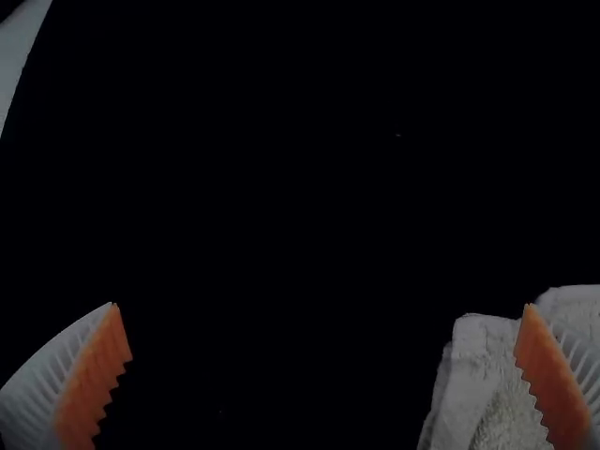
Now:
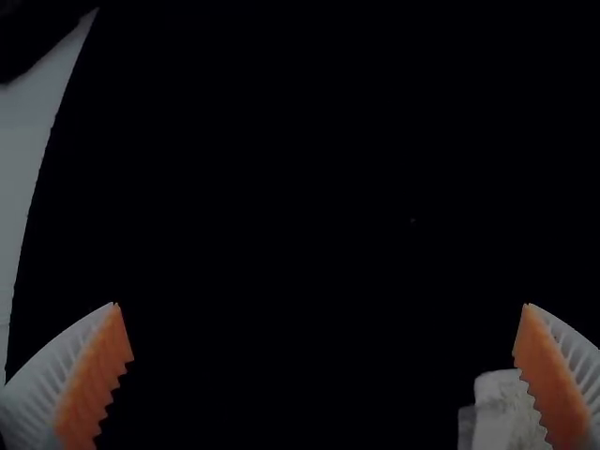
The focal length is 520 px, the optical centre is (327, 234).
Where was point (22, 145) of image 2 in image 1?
out of view
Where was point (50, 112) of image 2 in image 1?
[23, 54]
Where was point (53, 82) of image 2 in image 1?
[29, 26]
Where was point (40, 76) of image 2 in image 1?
out of view
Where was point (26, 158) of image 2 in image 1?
out of view
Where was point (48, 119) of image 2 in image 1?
[21, 61]
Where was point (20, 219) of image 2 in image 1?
out of view
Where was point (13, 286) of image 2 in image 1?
out of view
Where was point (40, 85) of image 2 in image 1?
[16, 31]
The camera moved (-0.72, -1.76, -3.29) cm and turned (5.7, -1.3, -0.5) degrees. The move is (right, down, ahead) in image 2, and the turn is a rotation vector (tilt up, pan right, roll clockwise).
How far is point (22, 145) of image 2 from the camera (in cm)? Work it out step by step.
Match in image 1: out of view, so can't triangulate
Depth ≈ 50.4 cm
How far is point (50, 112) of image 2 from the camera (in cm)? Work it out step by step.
Match in image 1: (23, 54)
Lens distortion: too large to triangulate
Depth ≈ 52.8 cm
